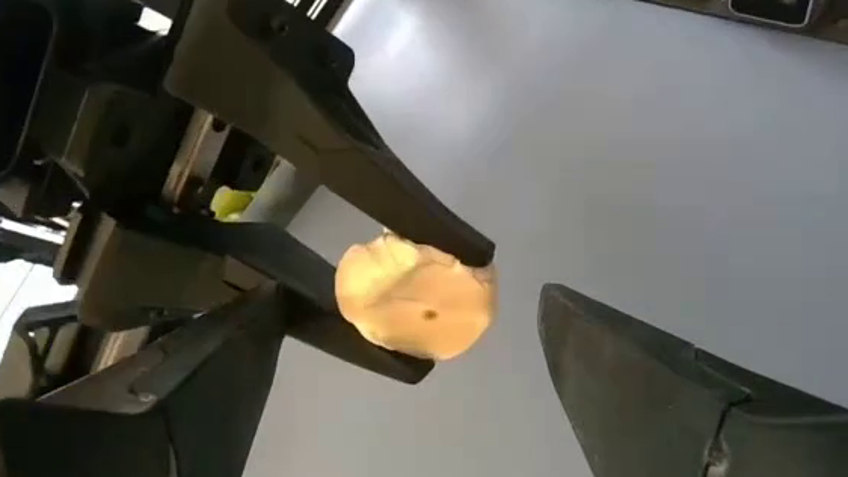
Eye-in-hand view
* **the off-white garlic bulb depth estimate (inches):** 4
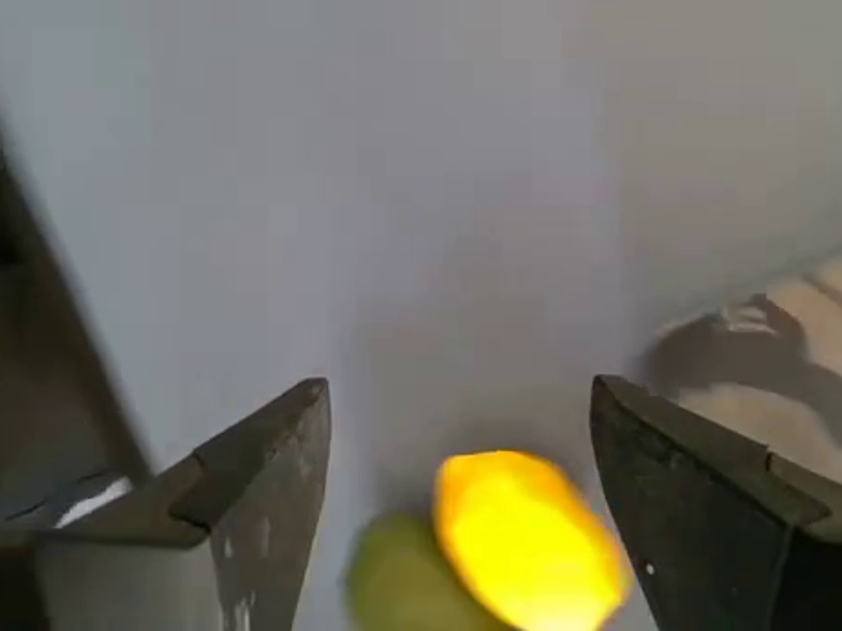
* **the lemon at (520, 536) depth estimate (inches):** 8
